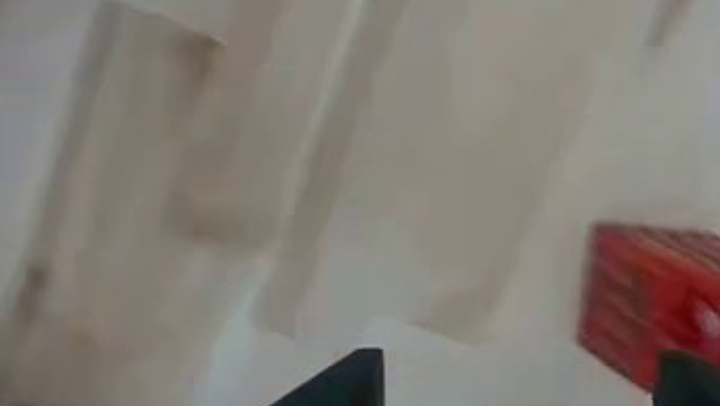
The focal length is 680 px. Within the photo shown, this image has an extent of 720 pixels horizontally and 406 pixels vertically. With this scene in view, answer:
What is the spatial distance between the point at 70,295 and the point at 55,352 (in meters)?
0.024

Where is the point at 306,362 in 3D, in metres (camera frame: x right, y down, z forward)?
(-0.021, 0.065, 0.279)

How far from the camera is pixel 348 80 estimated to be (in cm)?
26.6

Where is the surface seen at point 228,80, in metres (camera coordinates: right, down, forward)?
(-0.047, -0.045, 0.269)

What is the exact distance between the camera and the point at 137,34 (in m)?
0.269

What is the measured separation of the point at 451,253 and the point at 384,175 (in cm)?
4.1

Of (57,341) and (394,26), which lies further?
(57,341)

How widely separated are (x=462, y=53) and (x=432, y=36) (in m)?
0.013

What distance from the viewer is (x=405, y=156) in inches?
10.54

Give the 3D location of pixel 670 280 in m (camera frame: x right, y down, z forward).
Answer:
(0.099, 0.024, 0.205)

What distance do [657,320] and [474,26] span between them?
0.422 feet

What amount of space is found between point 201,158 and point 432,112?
89 mm

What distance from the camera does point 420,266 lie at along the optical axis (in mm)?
272

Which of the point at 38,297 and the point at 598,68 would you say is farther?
the point at 38,297

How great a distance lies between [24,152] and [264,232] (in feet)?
0.300

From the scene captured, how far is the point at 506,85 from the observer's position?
0.263m

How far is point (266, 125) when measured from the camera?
27.0 centimetres

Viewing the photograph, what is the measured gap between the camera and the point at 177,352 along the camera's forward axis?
28.1 centimetres

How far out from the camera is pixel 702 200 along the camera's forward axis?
263mm

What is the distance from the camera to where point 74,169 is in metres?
0.276
